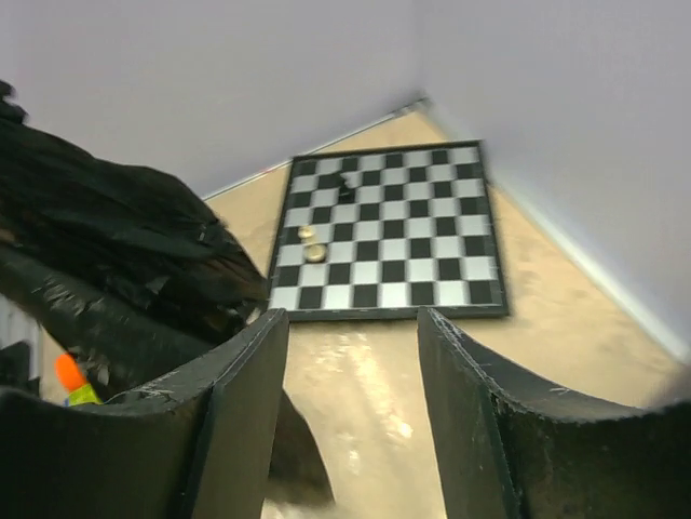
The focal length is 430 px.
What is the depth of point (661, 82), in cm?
38.5
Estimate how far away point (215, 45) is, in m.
0.615
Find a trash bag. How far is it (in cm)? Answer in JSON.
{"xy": [116, 258], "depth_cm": 16.5}
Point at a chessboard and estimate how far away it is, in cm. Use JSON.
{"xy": [400, 216], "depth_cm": 60.8}
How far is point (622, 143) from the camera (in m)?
0.449
